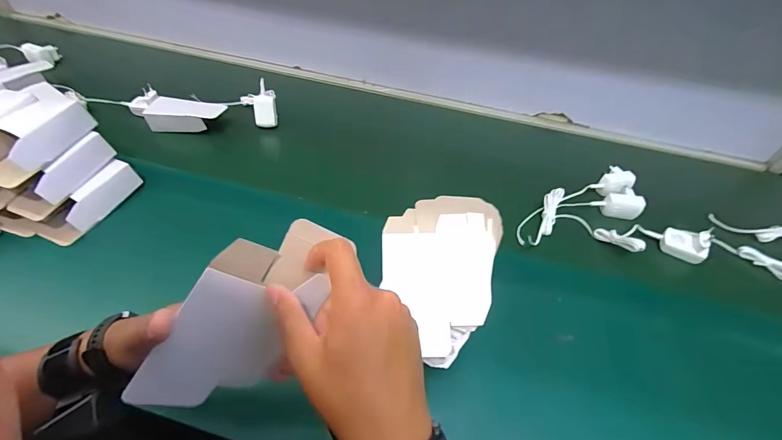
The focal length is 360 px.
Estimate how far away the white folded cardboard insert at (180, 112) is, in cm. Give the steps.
Opposite edges: (146, 107), (218, 117)
True size ≈ 14.3 cm
Size in the image = sqrt((218 - 146)^2 + (117 - 107)^2) = 73 px
Distance from the camera = focal length * true size / size in the image = 360 * 14.3 / 73 = 70.5 cm
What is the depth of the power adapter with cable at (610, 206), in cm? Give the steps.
Opposite edges: (516, 237), (645, 244)
True size ≈ 22.5 cm
Size in the image = sqrt((645 - 516)^2 + (244 - 237)^2) = 129 px
Distance from the camera = focal length * true size / size in the image = 360 * 22.5 / 129 = 62.8 cm
